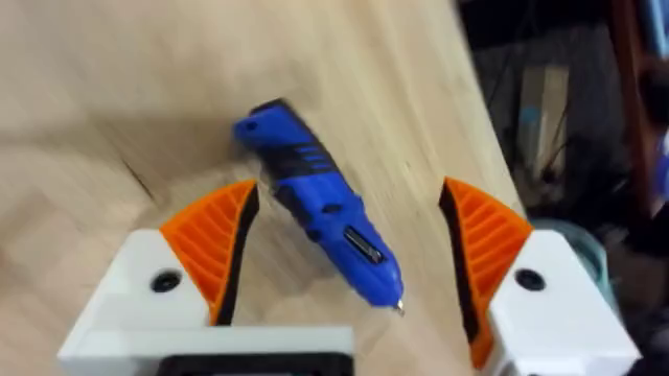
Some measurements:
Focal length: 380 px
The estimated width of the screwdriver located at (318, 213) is 4.8 cm.
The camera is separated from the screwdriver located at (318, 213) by 27.8 cm.
